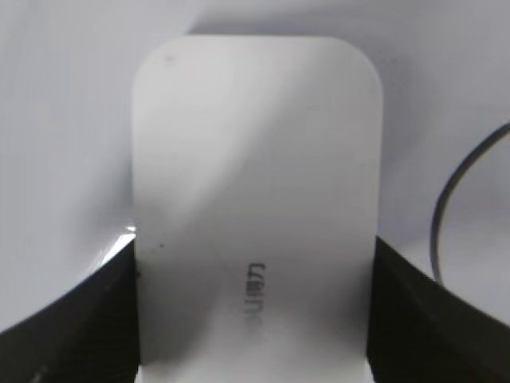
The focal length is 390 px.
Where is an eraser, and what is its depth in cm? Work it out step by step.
Location: (255, 175)
Endpoints: (134, 209), (378, 209)
Span in pixels = 378 − 134 = 244 px
Real span ≈ 6.2 cm
Depth = focal length × real span / span in pixels = 390 × 6.2 / 244 = 9.9 cm
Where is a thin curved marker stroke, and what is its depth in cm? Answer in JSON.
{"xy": [440, 207], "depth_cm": 14.7}
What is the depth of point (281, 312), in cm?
10.3
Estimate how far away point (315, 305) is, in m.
0.10
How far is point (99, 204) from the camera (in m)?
0.14
